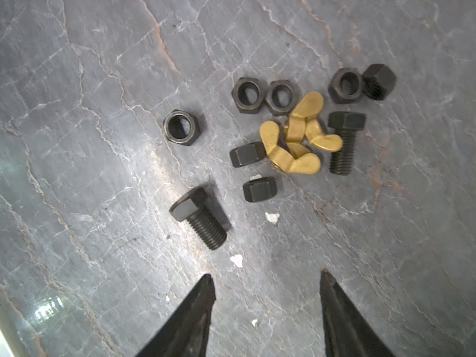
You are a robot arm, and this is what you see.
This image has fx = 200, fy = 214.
Which half, top or bottom, does the black bolt seen at x=347, y=122 occupy after the frame is given a three-quarter turn anticlockwise?
Answer:
bottom
Were the photo reflected across its horizontal midline, where would the hex nut seen at x=345, y=84 end up, right or left?
Answer:
right
Seen from the wrist camera, if a straight sideways move brings the gripper against the black bolt seen at x=347, y=122, which side of the black bolt seen at x=347, y=122, right or left, gets touched?
Answer:
left
Panning which way, left or right, would carry the hex nut seen at x=345, y=84 out of view before it ever reaches the centre?
Answer:
left
